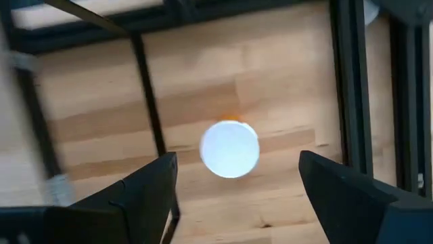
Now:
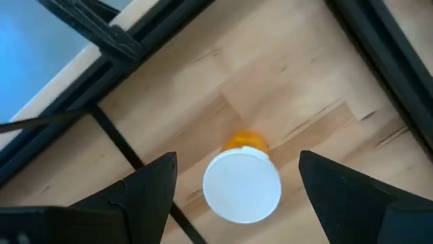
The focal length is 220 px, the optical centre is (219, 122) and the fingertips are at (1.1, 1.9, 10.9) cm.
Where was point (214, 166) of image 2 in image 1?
[214, 129]
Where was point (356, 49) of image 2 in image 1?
[337, 97]
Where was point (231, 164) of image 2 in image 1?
[229, 132]
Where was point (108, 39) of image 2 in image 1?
out of view
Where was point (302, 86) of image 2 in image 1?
[291, 104]
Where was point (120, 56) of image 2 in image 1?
[175, 11]
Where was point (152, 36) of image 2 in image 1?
[207, 10]
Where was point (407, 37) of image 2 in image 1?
[369, 105]
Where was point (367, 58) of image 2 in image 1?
[341, 107]
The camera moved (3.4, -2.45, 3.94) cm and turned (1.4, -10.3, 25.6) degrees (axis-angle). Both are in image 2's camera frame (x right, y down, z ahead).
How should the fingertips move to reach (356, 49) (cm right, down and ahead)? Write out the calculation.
Match in image 1: (337, 97)
Lens distortion: small
Corrected for the turn = (337, 97) rotated by (-1.4, 10.3, -25.6) degrees = (367, 37)
Parallax in y = 37 - 49 = -12 px
Pixels from centre = 37 - 122 = -85 px
Depth = (focal length · move down - pixels from centre · move ahead) / parallax = (220 · (-2.45) - (-85) · 3.94) / (-12) = (-539 - (-334.9)) / (-12) = -204.1 / (-12) = 17.0 cm
Right of the camera = (x - centre x) · depth / focal length = (356 - 219) · 17.0 / 220 = 10.6 cm
Down from the camera = (y - centre y) · depth / focal length = (49 - 122) · 17.0 / 220 = -5.6 cm
Offset = (right, down, depth) - fingertips = (10.6, -5.6, 17.0) - (1.1, 1.9, 10.9) = (9.5, -7.5, 6.1) cm
Between the fingers? no
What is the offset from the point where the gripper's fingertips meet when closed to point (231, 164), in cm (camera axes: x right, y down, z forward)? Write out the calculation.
Match in image 1: (229, 132)
Lens distortion: small
Corrected for the turn = (229, 132) rotated by (-1.4, 10.3, -25.6) degrees = (273, 123)
Parallax in x = 273 - 231 = 42 px
Pixels from centre = 273 - 219 = 54 px
Depth = (focal length · move right - pixels from centre · move ahead) / parallax = (220 · 3.4 - 54 · 3.94) / 42 = (748 - 212.76) / 42 = 535.24 / 42 = 12.7 cm
Right of the camera = (x - centre x) · depth / focal length = (231 - 219) · 12.7 / 220 = 0.7 cm
Down from the camera = (y - centre y) · depth / focal length = (164 - 122) · 12.7 / 220 = 2.4 cm
Offset = (right, down, depth) - fingertips = (0.7, 2.4, 12.7) - (1.1, 1.9, 10.9) = (-0.4, 0.5, 1.8) cm
Between the fingers? maybe
